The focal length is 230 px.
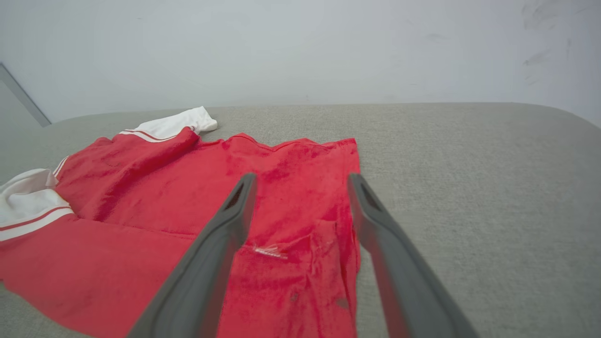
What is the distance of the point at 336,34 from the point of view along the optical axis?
47.2 cm

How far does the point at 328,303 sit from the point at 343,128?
231 millimetres

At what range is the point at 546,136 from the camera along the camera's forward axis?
273 millimetres

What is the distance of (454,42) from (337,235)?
482 millimetres

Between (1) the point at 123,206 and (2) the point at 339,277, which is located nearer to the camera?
(2) the point at 339,277

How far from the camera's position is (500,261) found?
6.45 inches

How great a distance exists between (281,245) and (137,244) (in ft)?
0.413

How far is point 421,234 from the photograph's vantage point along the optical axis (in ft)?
0.609

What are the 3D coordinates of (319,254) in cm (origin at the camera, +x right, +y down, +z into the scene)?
(1.5, 6.7, 17.5)

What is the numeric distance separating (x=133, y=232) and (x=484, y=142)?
0.390m

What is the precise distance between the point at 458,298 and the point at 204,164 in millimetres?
278

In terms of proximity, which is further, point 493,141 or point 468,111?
point 468,111

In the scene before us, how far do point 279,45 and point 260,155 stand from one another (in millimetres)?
336

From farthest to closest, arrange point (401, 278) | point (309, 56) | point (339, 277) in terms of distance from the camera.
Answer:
point (309, 56), point (339, 277), point (401, 278)

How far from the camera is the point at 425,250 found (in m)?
0.175

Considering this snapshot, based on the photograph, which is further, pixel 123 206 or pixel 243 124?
pixel 243 124

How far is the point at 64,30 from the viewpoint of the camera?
0.564 m

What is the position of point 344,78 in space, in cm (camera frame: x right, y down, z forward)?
(10.3, -20.0, 52.3)

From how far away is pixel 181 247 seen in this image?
0.188m

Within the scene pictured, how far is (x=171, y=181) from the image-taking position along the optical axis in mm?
263

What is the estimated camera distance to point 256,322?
0.147m

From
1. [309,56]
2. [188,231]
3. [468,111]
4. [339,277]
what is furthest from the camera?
[309,56]

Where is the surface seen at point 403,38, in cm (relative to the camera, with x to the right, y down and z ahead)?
(20.7, -25.6, 45.5)
